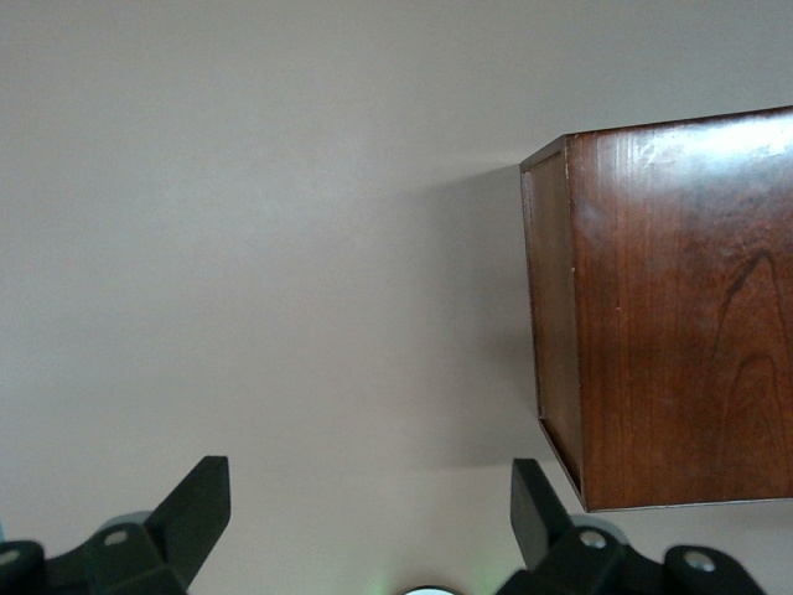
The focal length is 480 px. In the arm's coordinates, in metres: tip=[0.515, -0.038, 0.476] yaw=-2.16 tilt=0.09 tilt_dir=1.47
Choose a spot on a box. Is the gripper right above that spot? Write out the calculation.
Box: at (659, 223)
Spot straight below the gripper: (420, 302)
Offset right in the image ~ 0.212 m
Offset up in the image ~ 0.092 m
Image right, in the arm's axes = (cos(yaw), sin(yaw)) = (cos(-2.16), sin(-2.16)) = (-0.556, -0.831)
Image up, in the arm's axes = (-sin(yaw), cos(yaw)) = (0.831, -0.556)
Move = offset right * image right + offset up * image up = 0.212 * (-0.556, -0.831) + 0.092 * (0.831, -0.556) = (-0.041, -0.227) m
New position = tip + move = (0.515, -0.038) + (-0.041, -0.227) = (0.474, -0.265) m
Distance to move = sqrt((-0.041)**2 + (-0.227)**2) = 0.231 m
Lined up (within 0.02 m)? 0.231 >= 0.02, so no
